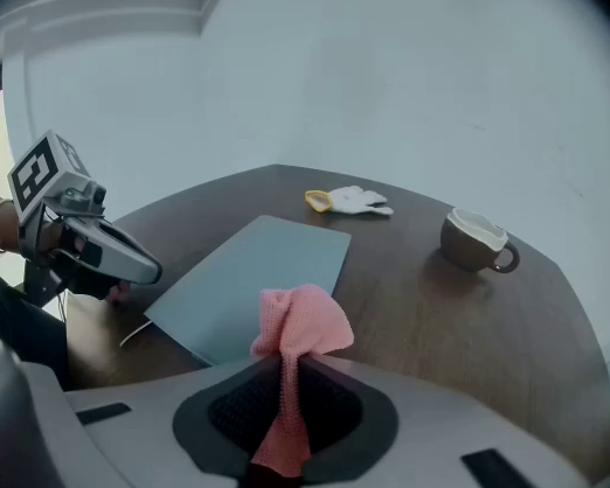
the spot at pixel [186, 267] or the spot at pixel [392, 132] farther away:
spot at pixel [392, 132]
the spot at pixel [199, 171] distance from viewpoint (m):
0.963
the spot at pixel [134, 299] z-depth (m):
0.146
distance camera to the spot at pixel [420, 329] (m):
0.146
